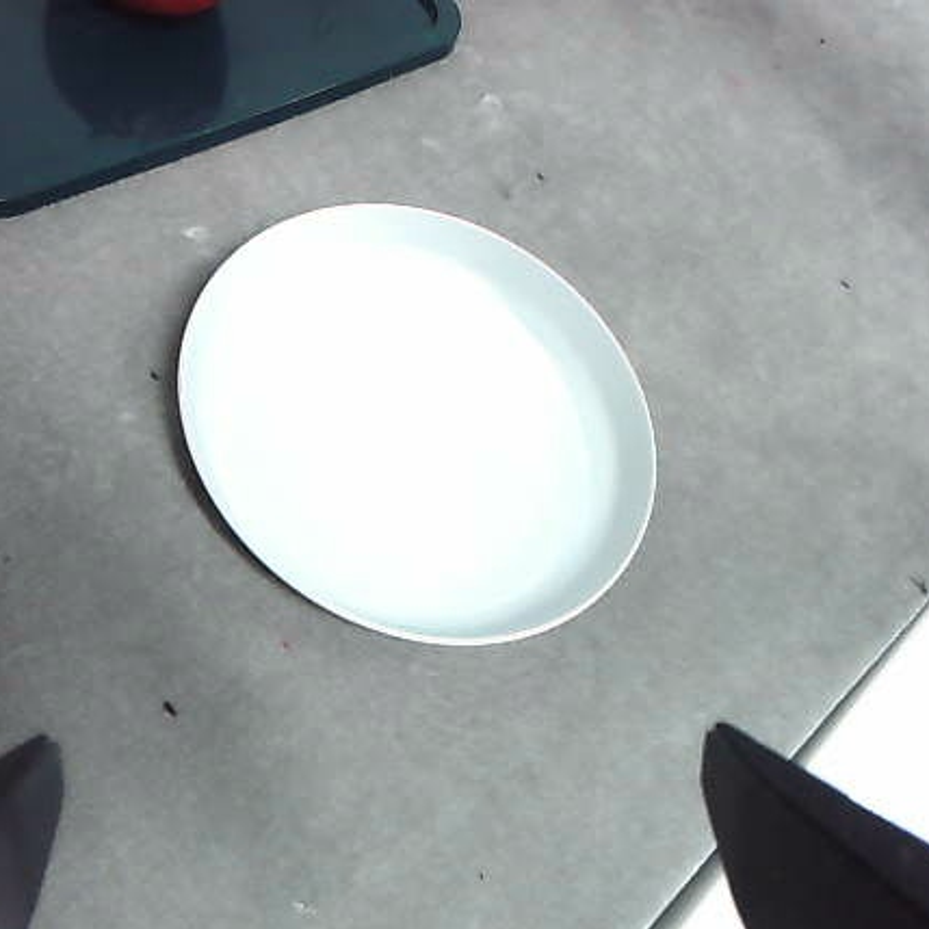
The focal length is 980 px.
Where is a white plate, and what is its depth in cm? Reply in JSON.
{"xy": [414, 423], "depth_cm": 37.9}
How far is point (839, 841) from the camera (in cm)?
9.1
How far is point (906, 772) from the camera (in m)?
0.384
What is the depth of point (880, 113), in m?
0.569
